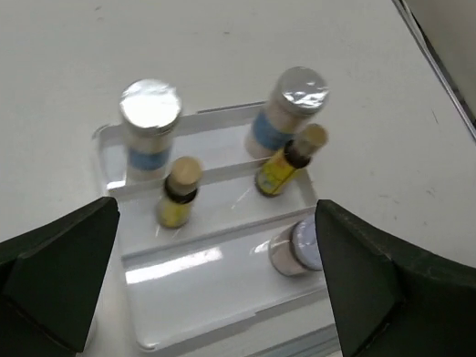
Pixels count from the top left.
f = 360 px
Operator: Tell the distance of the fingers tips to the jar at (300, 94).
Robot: 27.4 centimeters.
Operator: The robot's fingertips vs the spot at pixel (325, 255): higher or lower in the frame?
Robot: Higher.
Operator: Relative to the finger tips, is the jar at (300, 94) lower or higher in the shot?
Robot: Higher.
